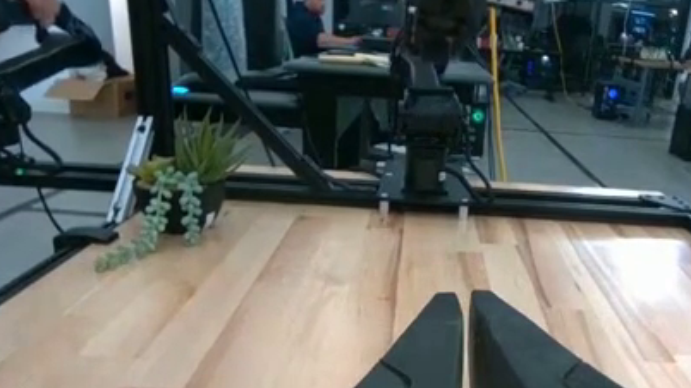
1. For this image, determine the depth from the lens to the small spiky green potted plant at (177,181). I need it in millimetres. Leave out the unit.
627
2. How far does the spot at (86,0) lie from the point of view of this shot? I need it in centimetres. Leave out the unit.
573
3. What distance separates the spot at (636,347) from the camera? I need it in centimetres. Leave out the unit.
43
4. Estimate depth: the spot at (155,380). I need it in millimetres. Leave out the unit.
399
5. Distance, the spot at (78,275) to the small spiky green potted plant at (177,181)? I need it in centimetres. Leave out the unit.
14
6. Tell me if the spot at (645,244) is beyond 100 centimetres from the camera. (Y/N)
N
